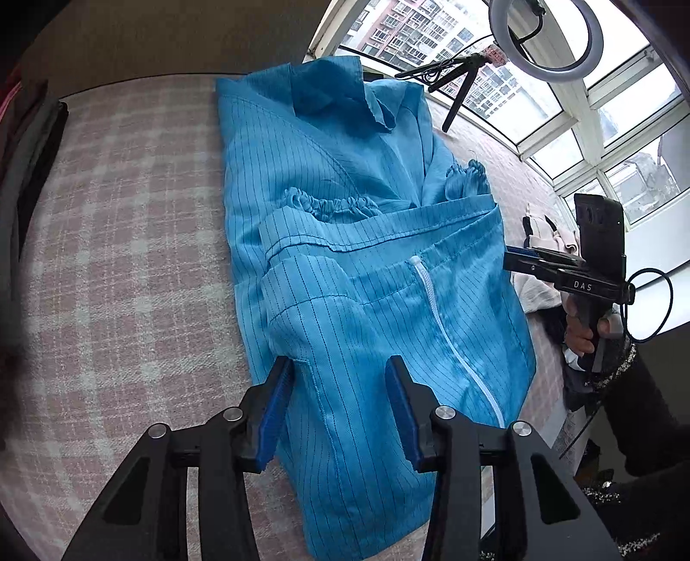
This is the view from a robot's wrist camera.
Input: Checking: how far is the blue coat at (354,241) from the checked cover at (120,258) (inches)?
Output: About 6.0 inches.
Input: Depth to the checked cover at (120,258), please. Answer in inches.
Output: About 5.0 inches.
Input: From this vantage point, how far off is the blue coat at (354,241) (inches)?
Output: About 6.3 inches.
